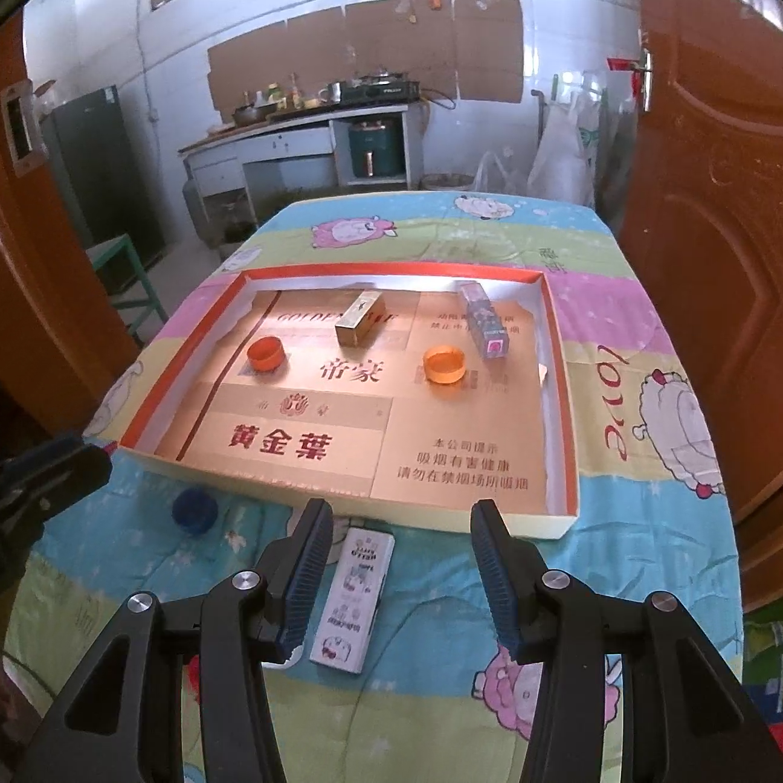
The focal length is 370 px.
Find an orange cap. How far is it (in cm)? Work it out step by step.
Position in the image: (443, 361)
Edge pixels: (423, 364), (464, 364)
Apparent size = 464 - 423 = 41 px
True size ≈ 2.9 cm
Depth = focal length * true size / apparent size = 370 * 2.9 / 41 = 26.2 cm
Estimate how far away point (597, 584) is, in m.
0.166
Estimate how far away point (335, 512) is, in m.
0.199
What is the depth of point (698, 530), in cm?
17.4
